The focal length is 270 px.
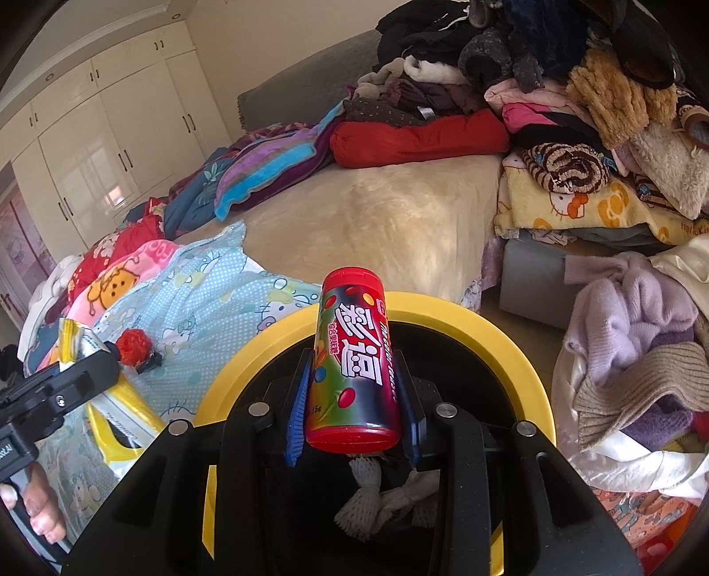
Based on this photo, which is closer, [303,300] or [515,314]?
[303,300]

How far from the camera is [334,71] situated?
1.180 metres

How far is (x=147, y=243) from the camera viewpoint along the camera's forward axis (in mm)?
621

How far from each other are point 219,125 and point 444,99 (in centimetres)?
286.3

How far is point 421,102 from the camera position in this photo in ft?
2.117

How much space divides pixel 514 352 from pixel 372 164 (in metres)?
0.654

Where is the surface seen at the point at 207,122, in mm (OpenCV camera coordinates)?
(-1616, -1872, 2286)

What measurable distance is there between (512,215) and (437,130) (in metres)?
0.285

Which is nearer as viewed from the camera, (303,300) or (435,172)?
(303,300)

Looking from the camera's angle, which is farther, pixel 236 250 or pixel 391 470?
pixel 236 250

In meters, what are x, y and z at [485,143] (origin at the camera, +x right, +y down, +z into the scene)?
(0.341, -0.376, 0.561)

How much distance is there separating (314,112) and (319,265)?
4.947 ft

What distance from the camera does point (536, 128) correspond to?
44.2 centimetres

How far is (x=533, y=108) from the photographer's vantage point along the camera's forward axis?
1.406 ft

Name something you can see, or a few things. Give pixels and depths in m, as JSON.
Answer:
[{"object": "candy tube", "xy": [355, 359], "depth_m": 0.099}, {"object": "bin", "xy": [510, 350], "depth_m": 0.166}]

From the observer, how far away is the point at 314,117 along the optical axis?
144.5cm

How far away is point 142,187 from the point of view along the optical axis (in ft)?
6.594

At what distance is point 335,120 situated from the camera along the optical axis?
753 mm
